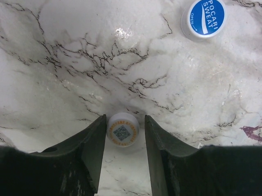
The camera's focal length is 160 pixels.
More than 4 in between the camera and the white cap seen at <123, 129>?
Yes
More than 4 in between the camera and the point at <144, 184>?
Yes
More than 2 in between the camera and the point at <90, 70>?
Yes
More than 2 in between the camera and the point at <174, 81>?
Yes
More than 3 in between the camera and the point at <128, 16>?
Yes
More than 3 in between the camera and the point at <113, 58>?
Yes
